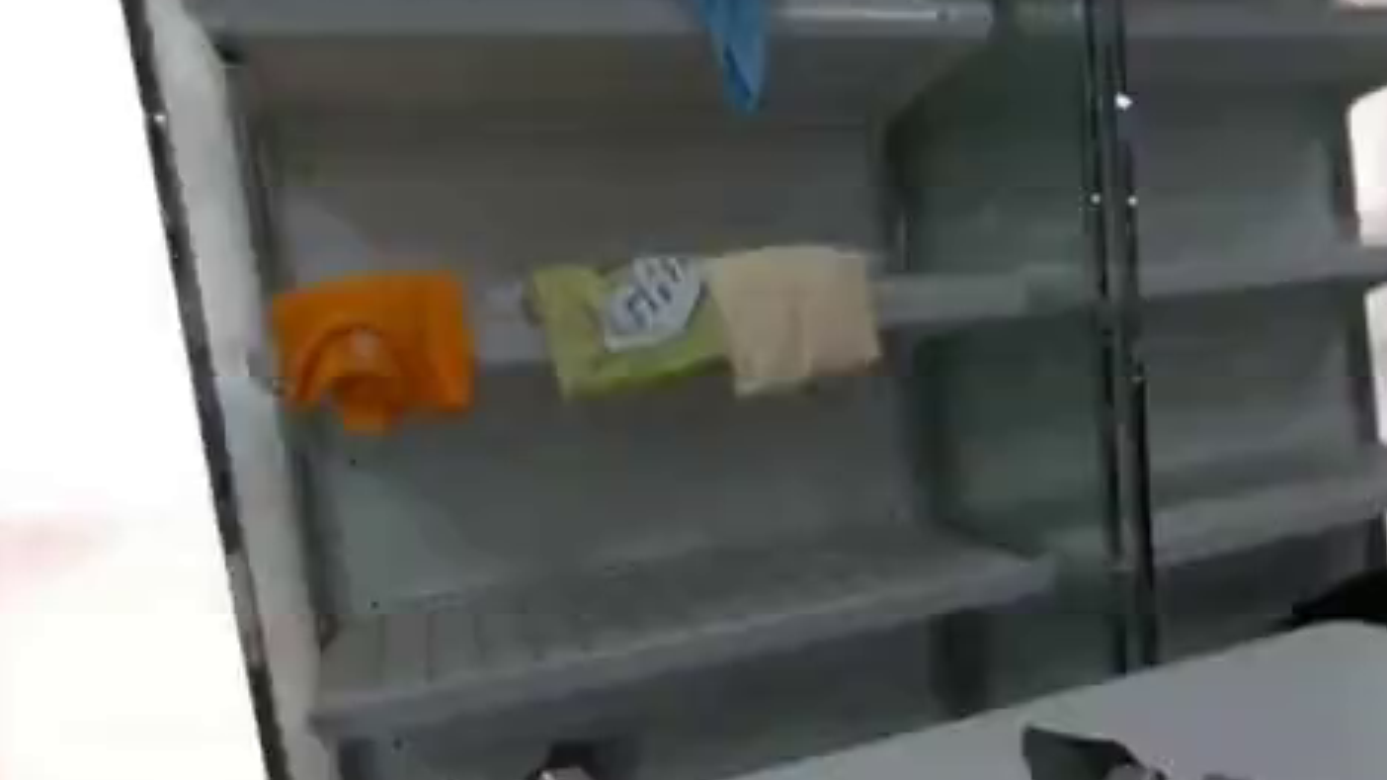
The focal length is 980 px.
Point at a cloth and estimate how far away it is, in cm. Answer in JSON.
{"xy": [371, 330], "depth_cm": 95.4}
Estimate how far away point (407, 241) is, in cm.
133.8
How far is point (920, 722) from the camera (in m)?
1.58
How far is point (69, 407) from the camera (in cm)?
138.6
